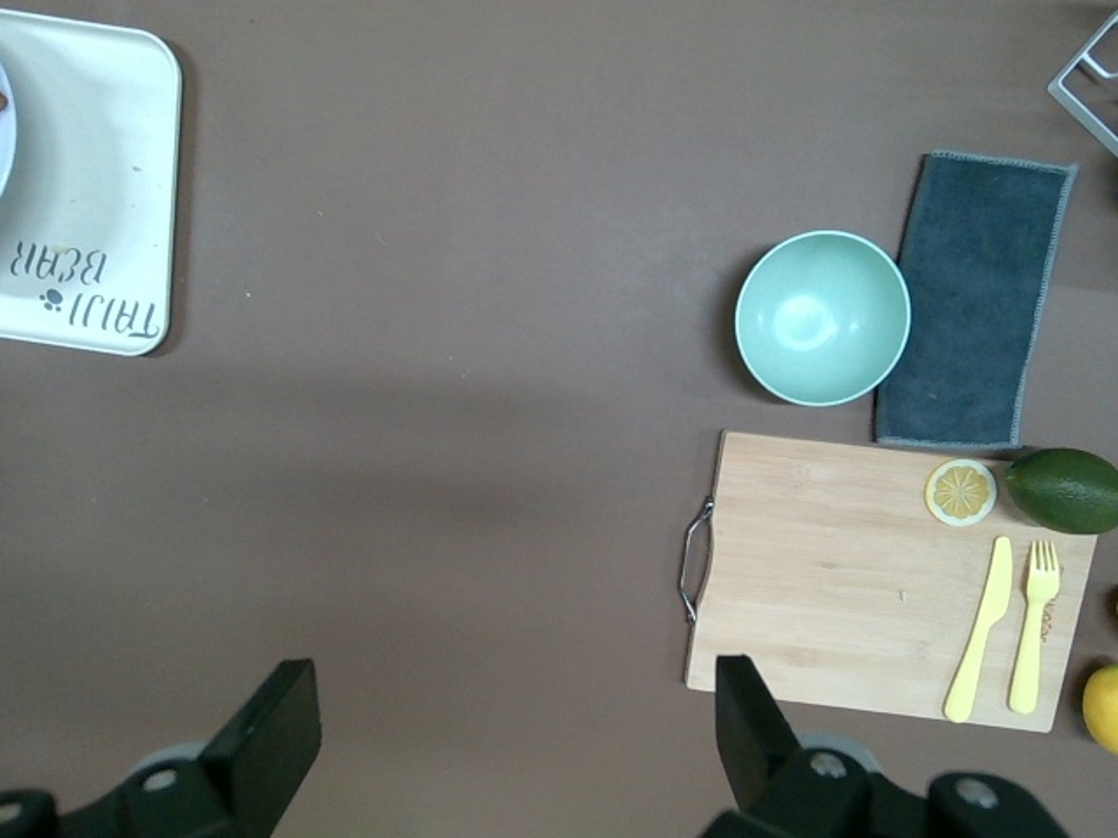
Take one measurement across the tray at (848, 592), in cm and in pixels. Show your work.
Real size ≈ 32.5 cm
Edge pixels: (710, 557), (1080, 603)
Size in the image = sqrt((1080 - 710)^2 + (603 - 557)^2) = 373 px
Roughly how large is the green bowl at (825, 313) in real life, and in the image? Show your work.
Real size ≈ 13.6 cm
Edge pixels: (822, 231), (822, 405)
Size in the image = 405 - 231 = 174 px
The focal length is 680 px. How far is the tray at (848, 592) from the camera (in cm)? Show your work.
Depth = focal length * real size / size in the image = 680 * 32.5 / 373 = 59.2 cm
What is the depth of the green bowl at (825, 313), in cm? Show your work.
Depth = focal length * real size / size in the image = 680 * 13.6 / 174 = 53.1 cm
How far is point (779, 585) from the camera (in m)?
0.590
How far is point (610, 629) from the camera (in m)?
0.612
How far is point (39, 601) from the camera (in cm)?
63.2
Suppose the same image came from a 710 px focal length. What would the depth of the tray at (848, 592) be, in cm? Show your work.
Depth = focal length * real size / size in the image = 710 * 32.5 / 373 = 61.9 cm
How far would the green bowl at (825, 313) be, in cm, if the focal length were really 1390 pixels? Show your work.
Depth = focal length * real size / size in the image = 1390 * 13.6 / 174 = 108.6 cm
